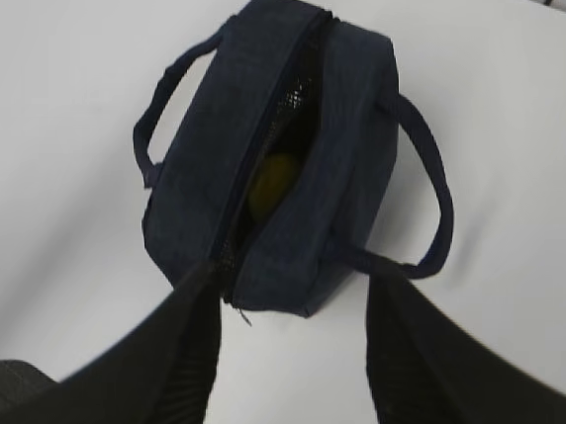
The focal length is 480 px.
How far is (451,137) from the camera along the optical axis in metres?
0.482

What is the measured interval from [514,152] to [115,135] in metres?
0.422

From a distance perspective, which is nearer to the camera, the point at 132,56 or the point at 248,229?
the point at 248,229

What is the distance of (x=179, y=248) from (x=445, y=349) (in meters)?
0.255

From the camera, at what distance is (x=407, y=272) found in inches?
13.41

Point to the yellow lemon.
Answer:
(272, 184)

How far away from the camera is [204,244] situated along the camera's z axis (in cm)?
31.0

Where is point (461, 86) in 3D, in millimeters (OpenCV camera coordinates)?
(183, -129, 491)

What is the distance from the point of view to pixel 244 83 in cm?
30.6

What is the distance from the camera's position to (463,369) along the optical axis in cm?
7.4

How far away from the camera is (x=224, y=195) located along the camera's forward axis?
303mm

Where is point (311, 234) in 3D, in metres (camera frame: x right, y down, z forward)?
(0.017, 0.014, 0.297)

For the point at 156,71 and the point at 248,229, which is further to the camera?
the point at 156,71

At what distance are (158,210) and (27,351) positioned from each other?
0.302 meters

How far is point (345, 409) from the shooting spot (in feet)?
1.468

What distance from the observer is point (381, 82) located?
30.8cm

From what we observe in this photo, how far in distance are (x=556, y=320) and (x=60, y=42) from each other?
0.616 m

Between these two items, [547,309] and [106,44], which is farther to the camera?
[106,44]

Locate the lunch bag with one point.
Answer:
(282, 120)
